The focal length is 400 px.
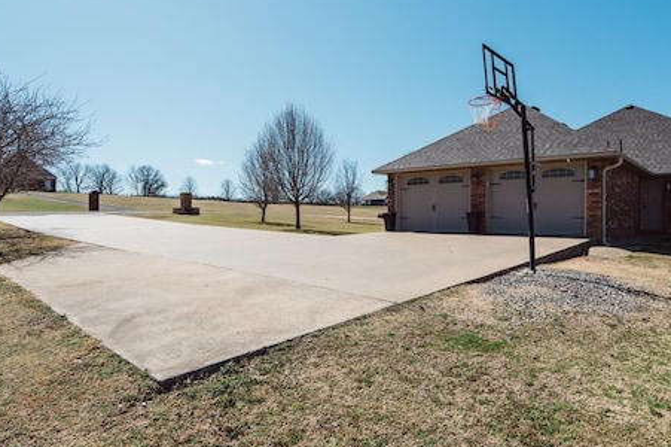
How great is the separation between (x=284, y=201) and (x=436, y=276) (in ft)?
68.7

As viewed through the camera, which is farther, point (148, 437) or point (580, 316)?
point (580, 316)

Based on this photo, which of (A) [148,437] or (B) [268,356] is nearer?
(A) [148,437]

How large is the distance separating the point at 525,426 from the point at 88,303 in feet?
17.6

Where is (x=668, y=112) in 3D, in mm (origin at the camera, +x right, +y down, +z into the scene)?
(14918, -4964, 15971)

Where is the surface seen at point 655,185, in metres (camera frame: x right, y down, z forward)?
(12.17, -1.44, 13.63)

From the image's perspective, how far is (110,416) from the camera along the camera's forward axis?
2.82 meters

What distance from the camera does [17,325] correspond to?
4917 millimetres

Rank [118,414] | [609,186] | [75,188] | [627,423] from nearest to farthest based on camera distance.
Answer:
[627,423]
[118,414]
[609,186]
[75,188]

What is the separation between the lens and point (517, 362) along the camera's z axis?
3157 millimetres

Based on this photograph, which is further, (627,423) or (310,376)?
(310,376)

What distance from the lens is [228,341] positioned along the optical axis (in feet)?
12.3

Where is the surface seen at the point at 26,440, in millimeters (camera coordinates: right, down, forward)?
(-1847, 1316, 2681)

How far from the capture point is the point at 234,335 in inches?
154

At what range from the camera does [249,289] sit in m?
5.81

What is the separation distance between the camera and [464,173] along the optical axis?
1368 centimetres

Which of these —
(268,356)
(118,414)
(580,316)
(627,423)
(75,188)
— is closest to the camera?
(627,423)

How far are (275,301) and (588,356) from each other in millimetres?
3480

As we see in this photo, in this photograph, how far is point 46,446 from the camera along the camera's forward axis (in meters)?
2.60

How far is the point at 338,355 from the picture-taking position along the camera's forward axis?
11.3 feet

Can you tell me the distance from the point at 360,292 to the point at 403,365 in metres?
2.16

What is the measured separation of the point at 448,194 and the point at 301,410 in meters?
12.6

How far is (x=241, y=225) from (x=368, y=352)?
59.4 feet
